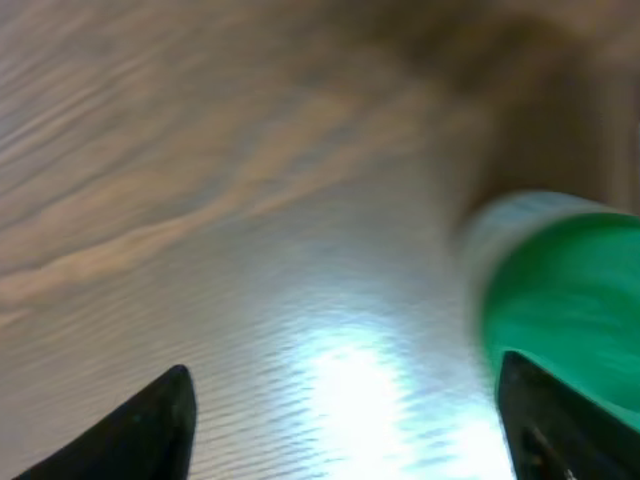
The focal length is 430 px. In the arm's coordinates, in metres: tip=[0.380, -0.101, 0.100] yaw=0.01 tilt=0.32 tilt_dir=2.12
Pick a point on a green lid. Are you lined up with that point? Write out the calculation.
Green lid: at (616, 304)
Where the gripper would land: (376, 277)
Offset right in the picture ≈ 0.065 m
Offset up in the picture ≈ 0.017 m, after correcting for the viewing angle (in raw pixels, the point is below the landing spot)
Picture right, in the arm's axes = (cos(yaw), sin(yaw)) = (cos(0.01), sin(0.01)) = (1.000, 0.010)
Picture up, in the arm's axes = (-sin(yaw), cos(yaw)) = (-0.010, 1.000)
Move = offset right × picture right + offset up × picture up = 0.065 × (1.000, 0.010) + 0.017 × (-0.010, 1.000) = (0.065, 0.018) m
New position = tip + move = (0.380, -0.101) + (0.065, 0.018) = (0.445, -0.083) m
Distance to move = √(0.065² + 0.018²) = 0.067 m
Lined up (within 0.02 m)? 0.067 ≥ 0.02, so no
